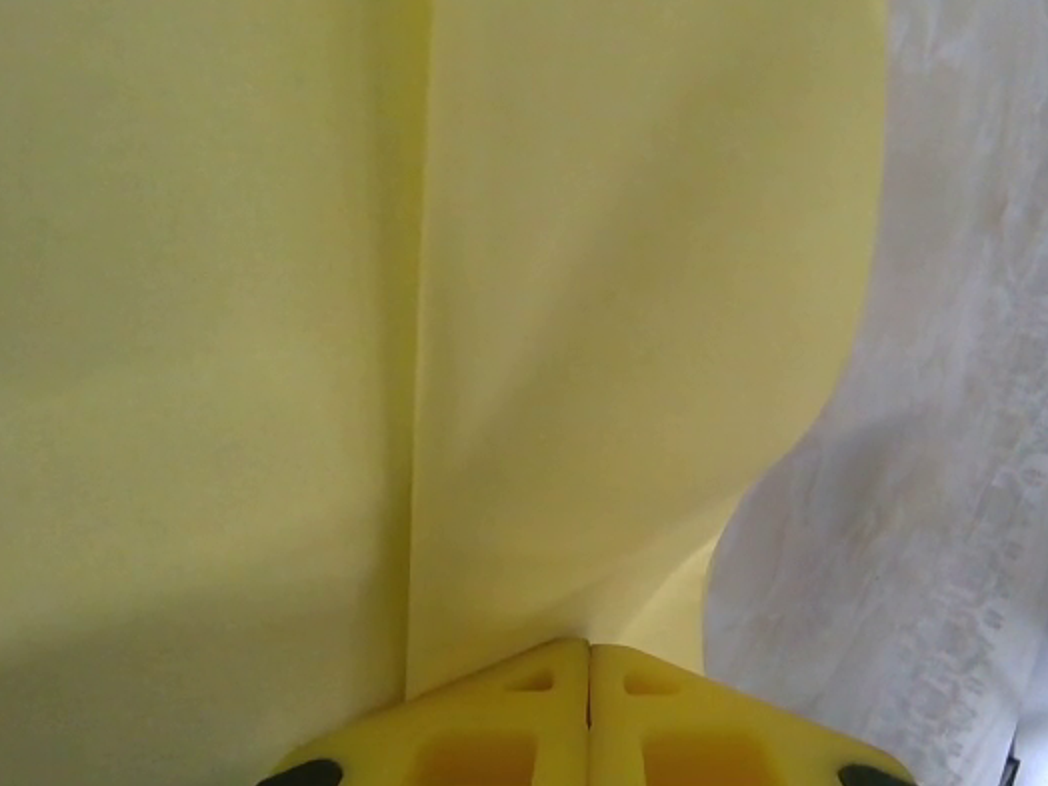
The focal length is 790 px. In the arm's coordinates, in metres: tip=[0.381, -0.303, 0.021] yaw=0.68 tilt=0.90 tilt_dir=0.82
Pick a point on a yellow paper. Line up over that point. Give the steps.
Yellow paper: pixel (657, 121)
Going straight down, the gripper lands at: (561, 668)
Offset right in the picture: about 0.010 m
Offset up in the picture: about 0.063 m
Picture right, in the arm's axes = (cos(yaw), sin(yaw)) = (cos(0.68), sin(0.68)) = (0.778, 0.629)
Picture up, in the arm's axes = (-sin(yaw), cos(yaw)) = (-0.629, 0.778)
Move = offset right * picture right + offset up * picture up = 0.010 * (0.778, 0.629) + 0.063 * (-0.629, 0.778) = (-0.032, 0.055) m
Target = tip + move = (0.381, -0.303) + (-0.032, 0.055) = (0.349, -0.248) m
Distance to move = sqrt((-0.032)^2 + 0.055^2) = 0.064 m
Lined up before the move (within 0.02 m)? 0.064 >= 0.02, so no
